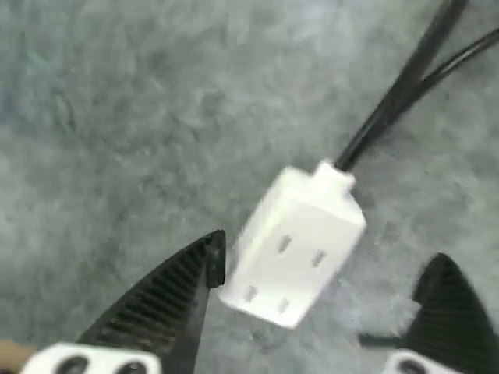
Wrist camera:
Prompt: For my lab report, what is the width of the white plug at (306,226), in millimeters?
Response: Around 32 mm, I'd say.

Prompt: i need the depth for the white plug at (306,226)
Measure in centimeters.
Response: Roughly 10.3 cm.

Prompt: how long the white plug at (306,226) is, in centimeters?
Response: 5.6 cm or so.

